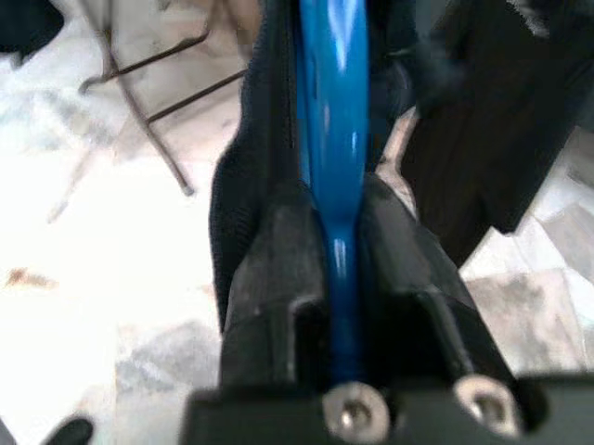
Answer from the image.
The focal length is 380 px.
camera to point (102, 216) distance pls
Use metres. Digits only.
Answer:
1.043
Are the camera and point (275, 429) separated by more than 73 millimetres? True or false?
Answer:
false
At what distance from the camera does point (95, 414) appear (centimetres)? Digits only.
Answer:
75.1
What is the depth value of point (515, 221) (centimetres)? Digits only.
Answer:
49.0
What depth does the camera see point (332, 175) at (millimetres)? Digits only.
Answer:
71
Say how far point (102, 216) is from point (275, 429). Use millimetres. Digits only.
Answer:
1125
